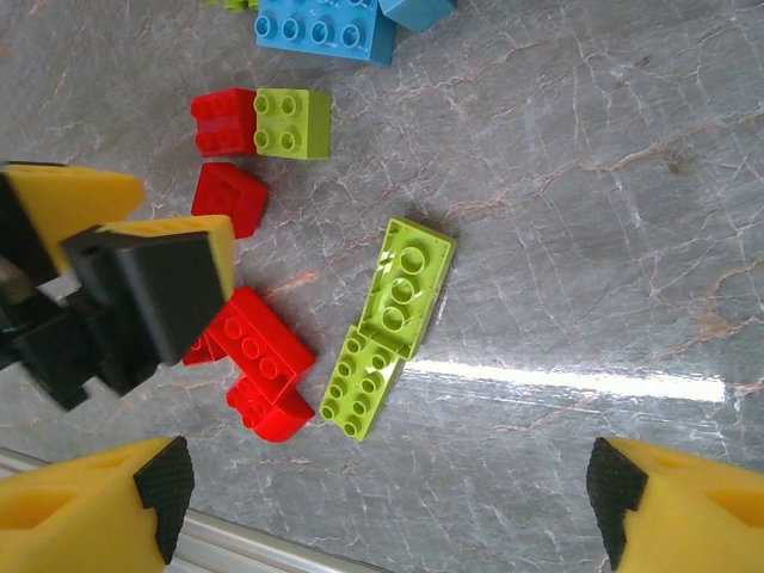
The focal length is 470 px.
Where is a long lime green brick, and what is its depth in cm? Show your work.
Location: (367, 369)
Edge pixels: (333, 371), (383, 397)
Span in pixels = √((383 - 333)² + (397 - 371)²) = 56 px
Actual span ≈ 3.0 cm
Depth = focal length × actual span / span in pixels = 470 × 3.0 / 56 = 25.2 cm
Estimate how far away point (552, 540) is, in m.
0.231
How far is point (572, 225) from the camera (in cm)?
19.3
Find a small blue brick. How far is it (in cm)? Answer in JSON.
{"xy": [343, 29], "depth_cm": 19.4}
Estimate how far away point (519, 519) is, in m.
0.237
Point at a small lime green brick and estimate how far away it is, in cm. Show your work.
Location: (293, 116)
Edge pixels: (257, 122), (330, 125)
Span in pixels = √((330 - 257)² + (125 - 122)²) = 73 px
Actual span ≈ 3.6 cm
Depth = focal length × actual span / span in pixels = 470 × 3.6 / 73 = 23.2 cm
